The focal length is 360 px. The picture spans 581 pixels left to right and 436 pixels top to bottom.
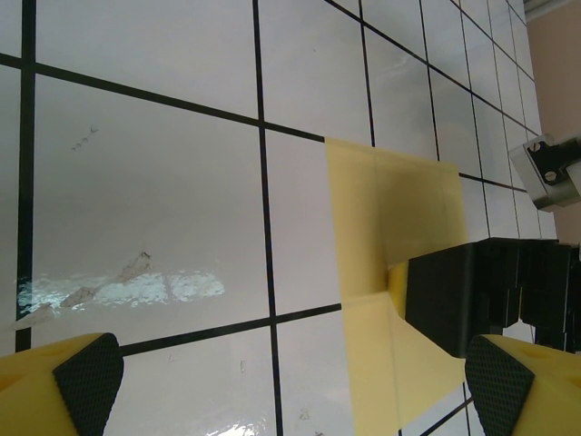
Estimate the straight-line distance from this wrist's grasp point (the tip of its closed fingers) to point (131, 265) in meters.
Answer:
0.076

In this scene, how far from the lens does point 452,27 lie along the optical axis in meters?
0.384

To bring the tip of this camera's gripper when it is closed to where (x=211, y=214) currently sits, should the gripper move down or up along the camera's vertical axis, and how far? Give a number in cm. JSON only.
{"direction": "up", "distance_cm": 3.7}

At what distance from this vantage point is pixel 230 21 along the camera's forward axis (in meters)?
0.181

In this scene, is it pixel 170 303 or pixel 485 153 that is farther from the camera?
pixel 485 153

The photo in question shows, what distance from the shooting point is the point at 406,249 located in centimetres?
26.5

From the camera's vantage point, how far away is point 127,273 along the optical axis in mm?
134

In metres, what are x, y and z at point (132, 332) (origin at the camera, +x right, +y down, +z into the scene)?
(-0.058, 0.042, 0.132)

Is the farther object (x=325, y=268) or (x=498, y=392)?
(x=325, y=268)

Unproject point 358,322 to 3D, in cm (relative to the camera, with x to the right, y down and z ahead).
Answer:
(4.2, 6.2, 21.8)

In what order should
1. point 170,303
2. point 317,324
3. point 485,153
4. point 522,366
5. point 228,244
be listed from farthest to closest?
1. point 485,153
2. point 317,324
3. point 228,244
4. point 170,303
5. point 522,366

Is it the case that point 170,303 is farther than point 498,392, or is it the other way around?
point 170,303

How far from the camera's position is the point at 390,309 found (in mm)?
243

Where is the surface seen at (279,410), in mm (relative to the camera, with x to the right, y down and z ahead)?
(-5, 91, 172)

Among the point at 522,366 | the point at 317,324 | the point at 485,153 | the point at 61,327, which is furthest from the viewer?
the point at 485,153

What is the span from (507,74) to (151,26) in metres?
0.520

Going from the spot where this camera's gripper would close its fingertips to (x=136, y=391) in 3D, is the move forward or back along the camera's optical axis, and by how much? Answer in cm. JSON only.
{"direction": "forward", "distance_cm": 3.7}

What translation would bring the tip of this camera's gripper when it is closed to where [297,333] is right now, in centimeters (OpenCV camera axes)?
(0.3, 2.5, 9.2)

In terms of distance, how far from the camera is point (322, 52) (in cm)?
22.9

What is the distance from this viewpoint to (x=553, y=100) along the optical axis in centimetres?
64.5

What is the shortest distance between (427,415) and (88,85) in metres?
0.287

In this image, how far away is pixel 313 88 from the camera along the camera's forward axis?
0.218 m

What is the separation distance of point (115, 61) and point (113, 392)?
4.74 inches

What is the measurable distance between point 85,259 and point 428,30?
355 mm

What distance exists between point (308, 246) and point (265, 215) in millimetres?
33

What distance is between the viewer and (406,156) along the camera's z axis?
0.925 feet
